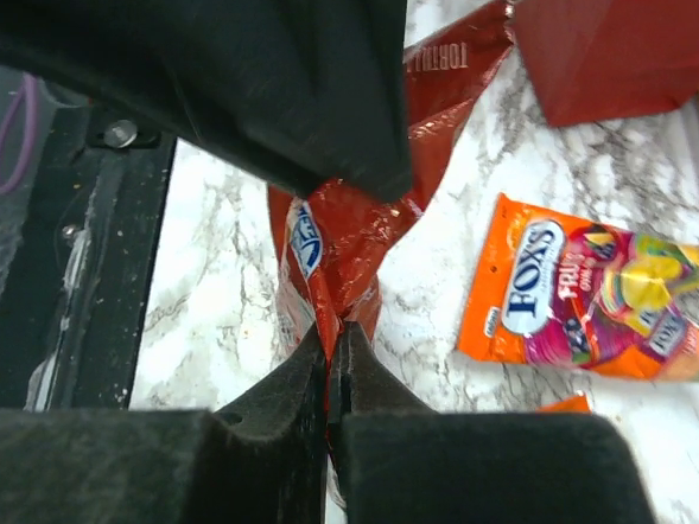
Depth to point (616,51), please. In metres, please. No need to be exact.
~0.32 m
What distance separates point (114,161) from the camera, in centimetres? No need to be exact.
~43 cm
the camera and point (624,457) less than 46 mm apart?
Yes
